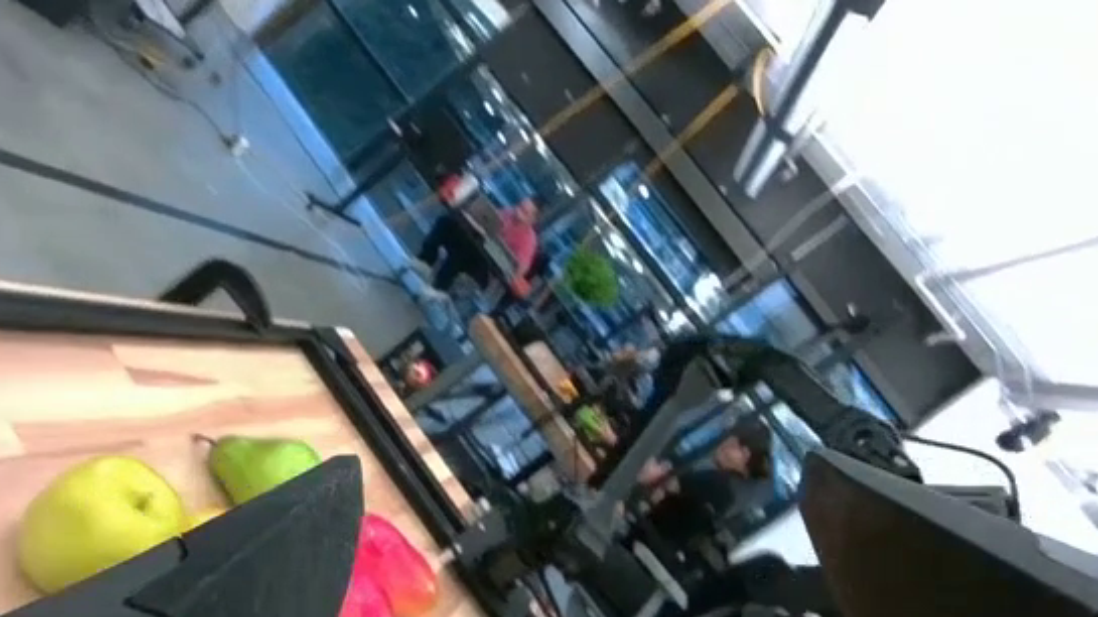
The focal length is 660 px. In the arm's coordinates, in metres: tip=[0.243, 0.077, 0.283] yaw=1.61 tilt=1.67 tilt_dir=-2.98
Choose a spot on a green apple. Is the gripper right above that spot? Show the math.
Green apple: pixel (105, 513)
Where the gripper would land: below the picture
Offset right in the picture: about -0.063 m
Offset up in the picture: about 0.213 m
Picture right, in the arm's axes = (cos(yaw), sin(yaw)) = (cos(1.61), sin(1.61)) = (-0.039, 0.999)
Picture up, in the arm's axes = (-sin(yaw), cos(yaw)) = (-0.999, -0.039)
Move = offset right * picture right + offset up * picture up = -0.063 * (-0.039, 0.999) + 0.213 * (-0.999, -0.039) = (-0.210, -0.071) m
Target = tip + move = (0.243, 0.077) + (-0.210, -0.071) = (0.033, 0.006) m
Distance to move = sqrt((-0.210)^2 + (-0.071)^2) = 0.222 m
Lined up (within 0.02 m)? 0.222 >= 0.02, so no
